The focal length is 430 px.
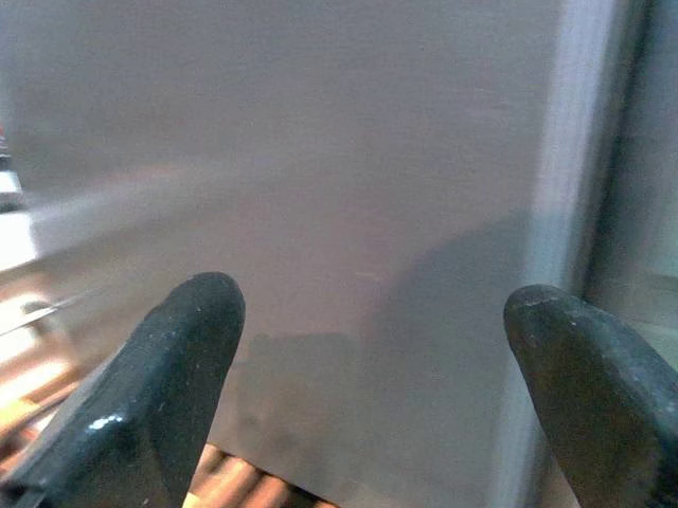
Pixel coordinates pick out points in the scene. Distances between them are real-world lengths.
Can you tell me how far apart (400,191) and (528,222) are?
0.158 ft

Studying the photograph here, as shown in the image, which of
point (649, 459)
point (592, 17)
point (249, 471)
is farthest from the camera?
point (249, 471)

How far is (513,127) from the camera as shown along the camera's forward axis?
0.139 m

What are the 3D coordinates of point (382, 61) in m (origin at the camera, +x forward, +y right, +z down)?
(0.151, 0.014, -0.068)

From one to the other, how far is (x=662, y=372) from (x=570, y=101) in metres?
0.093

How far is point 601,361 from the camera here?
0.069m

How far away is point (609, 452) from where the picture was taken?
65 mm

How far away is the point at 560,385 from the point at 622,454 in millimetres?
18

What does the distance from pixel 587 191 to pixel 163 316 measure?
131 mm

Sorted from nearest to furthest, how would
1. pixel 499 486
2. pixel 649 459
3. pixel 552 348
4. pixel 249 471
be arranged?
pixel 649 459 → pixel 552 348 → pixel 499 486 → pixel 249 471

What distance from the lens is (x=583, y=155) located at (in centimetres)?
13.3

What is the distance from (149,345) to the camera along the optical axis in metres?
0.065

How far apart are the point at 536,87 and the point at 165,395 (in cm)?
13.0

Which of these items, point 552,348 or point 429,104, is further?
point 429,104

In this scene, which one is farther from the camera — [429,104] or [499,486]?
[499,486]

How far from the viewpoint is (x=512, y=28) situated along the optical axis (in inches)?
5.01

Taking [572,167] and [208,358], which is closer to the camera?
[208,358]

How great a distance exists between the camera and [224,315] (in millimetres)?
85

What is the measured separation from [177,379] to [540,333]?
69mm

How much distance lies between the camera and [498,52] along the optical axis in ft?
0.432

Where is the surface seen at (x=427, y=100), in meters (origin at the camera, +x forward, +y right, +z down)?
(0.149, 0.030, -0.053)

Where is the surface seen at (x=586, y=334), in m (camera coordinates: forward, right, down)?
(0.073, 0.042, 0.014)

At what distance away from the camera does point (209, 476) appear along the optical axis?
0.321 m
